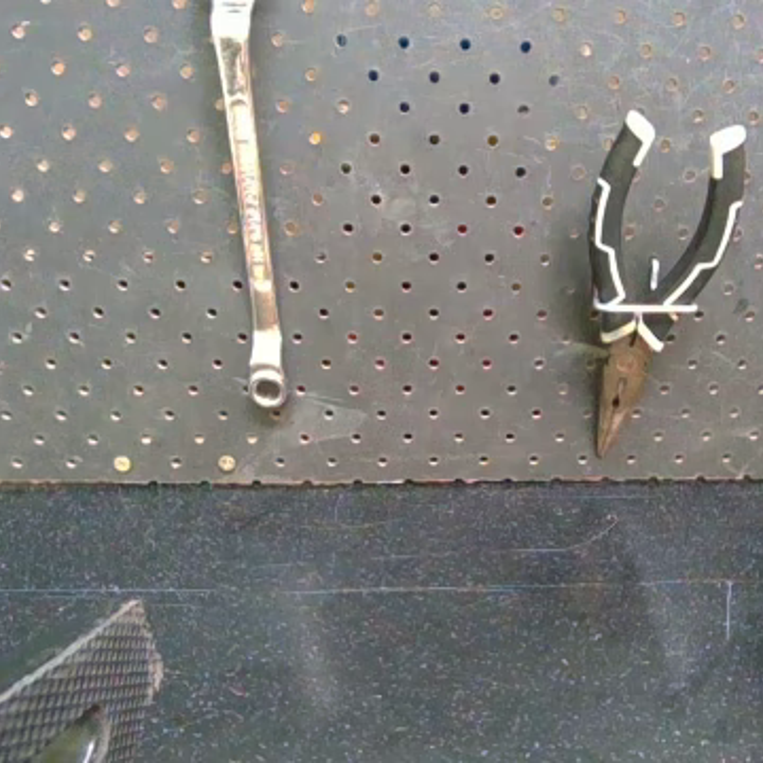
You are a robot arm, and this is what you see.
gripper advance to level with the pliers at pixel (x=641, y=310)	215 millimeters
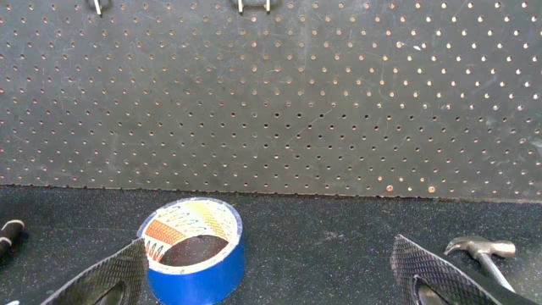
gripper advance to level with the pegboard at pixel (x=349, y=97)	225 millimeters
